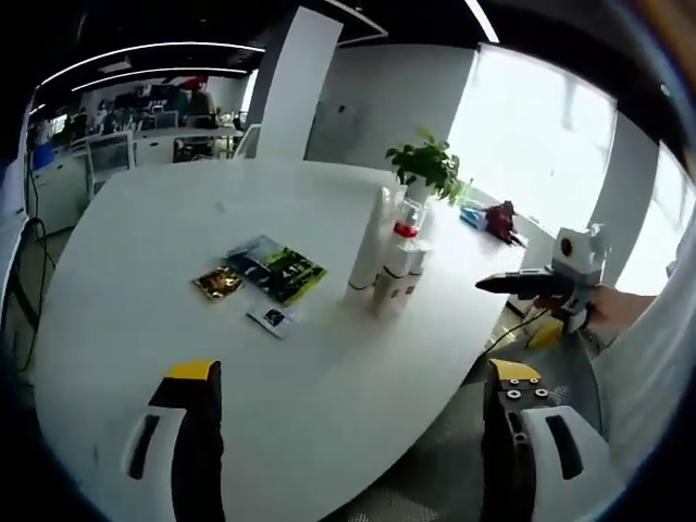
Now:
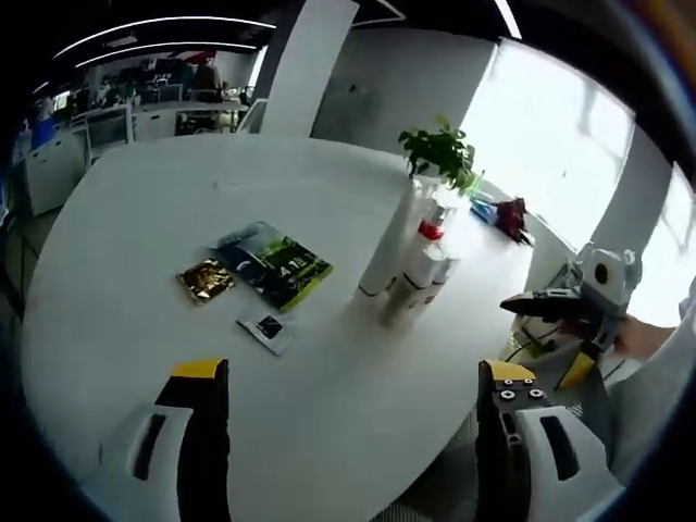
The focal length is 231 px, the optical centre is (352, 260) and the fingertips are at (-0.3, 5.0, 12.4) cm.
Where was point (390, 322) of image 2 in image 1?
[377, 310]
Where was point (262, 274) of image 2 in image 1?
[267, 276]
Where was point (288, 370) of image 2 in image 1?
[288, 354]
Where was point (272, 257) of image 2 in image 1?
[274, 264]
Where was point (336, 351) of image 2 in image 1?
[331, 335]
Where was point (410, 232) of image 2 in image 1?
[385, 232]
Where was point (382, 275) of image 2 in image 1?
[367, 272]
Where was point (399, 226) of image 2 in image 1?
[375, 228]
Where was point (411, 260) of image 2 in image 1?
[389, 256]
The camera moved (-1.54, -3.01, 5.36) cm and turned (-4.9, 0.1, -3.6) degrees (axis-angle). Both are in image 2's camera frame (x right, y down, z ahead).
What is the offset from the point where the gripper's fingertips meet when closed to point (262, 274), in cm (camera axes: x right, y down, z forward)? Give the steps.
In image 1: (267, 276)
Lens distortion: small
With the camera's turn undone = (267, 276) rotated by (4.9, -0.1, 3.6) degrees = (266, 251)
Parallax in y = 251 - 274 = -23 px
Pixels from centre = 251 - 260 = -9 px
Depth = (focal length * move down - pixels from centre * move ahead) / parallax = (231 * (-3.01) - (-9) * 5.36) / (-23) = (-695.31 - (-48.24)) / (-23) = -647.07 / (-23) = 28.1 cm
Right of the camera ~ -11.6 cm
Down from the camera ~ 1.7 cm
From the fingertips = (right, down, depth) - fingertips = (-11.6, 1.7, 28.1) - (-0.3, 5.0, 12.4) = (-11.3, -3.3, 15.7) cm
Is that point where the fingertips would close? no
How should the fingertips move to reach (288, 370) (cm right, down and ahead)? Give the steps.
In image 1: (288, 354)
Lens distortion: too large to triangulate
Estimated depth ~ 20.9 cm
Right of the camera ~ -6.5 cm
Down from the camera ~ 11.1 cm
From the fingertips = (right, down, depth) - fingertips = (-6.5, 11.1, 20.9) - (-0.3, 5.0, 12.4) = (-6.2, 6.1, 8.5) cm
Is that point where the fingertips would close? no
